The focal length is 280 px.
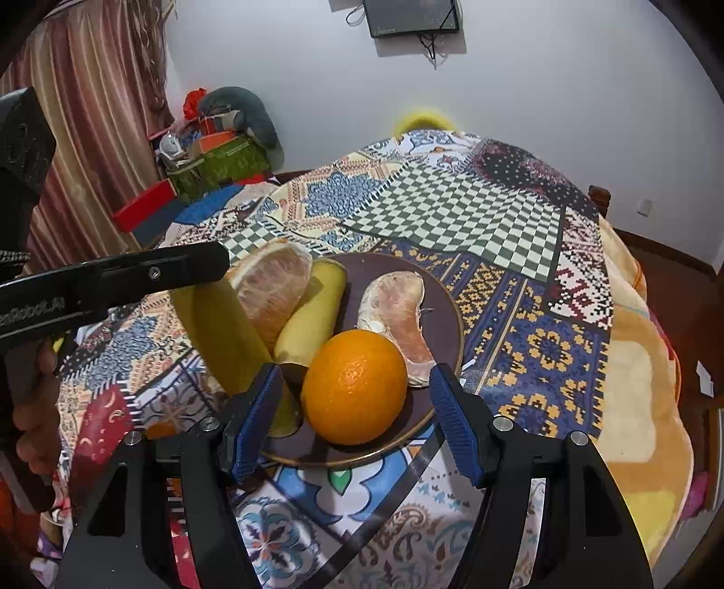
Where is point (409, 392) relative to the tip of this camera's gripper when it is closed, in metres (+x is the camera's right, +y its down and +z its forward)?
(0.033, 0.020, 0.035)

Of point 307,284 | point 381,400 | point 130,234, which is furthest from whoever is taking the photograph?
point 130,234

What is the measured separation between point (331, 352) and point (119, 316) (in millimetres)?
411

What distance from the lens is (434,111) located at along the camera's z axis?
1.062m

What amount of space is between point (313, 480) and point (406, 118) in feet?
4.724

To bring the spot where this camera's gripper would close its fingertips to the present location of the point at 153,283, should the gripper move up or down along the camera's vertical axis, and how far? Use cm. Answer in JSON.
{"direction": "up", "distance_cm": 4.3}

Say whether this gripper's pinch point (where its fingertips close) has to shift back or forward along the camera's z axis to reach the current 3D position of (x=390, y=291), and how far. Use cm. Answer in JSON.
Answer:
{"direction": "forward", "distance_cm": 8.6}

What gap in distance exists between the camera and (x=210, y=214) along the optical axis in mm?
893

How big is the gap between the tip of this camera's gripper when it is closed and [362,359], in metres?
0.009

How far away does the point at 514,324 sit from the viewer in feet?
0.634

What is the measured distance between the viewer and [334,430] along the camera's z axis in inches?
5.04

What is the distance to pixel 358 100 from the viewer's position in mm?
1150

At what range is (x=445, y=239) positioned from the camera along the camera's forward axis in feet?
0.987

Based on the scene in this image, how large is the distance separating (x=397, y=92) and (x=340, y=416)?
4.637 ft

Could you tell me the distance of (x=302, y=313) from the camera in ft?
0.642

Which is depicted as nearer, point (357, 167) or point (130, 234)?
point (357, 167)

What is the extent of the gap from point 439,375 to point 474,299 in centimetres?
13.4

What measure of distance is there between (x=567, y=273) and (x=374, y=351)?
9.09 inches

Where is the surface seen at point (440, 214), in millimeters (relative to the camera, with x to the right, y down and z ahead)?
(110, -109, 334)

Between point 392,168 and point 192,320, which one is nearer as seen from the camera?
point 192,320

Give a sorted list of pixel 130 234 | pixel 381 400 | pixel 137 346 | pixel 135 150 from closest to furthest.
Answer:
pixel 381 400 < pixel 137 346 < pixel 130 234 < pixel 135 150

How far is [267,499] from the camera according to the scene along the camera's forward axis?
130 mm

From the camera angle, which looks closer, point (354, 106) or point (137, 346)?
point (137, 346)

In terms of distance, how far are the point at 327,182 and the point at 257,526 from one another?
47.7cm

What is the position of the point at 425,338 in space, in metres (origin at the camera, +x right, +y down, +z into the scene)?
(0.050, 0.026, 0.188)

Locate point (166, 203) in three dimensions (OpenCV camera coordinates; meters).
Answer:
(-0.775, -0.401, 0.920)

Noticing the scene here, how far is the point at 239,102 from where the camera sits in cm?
120.1
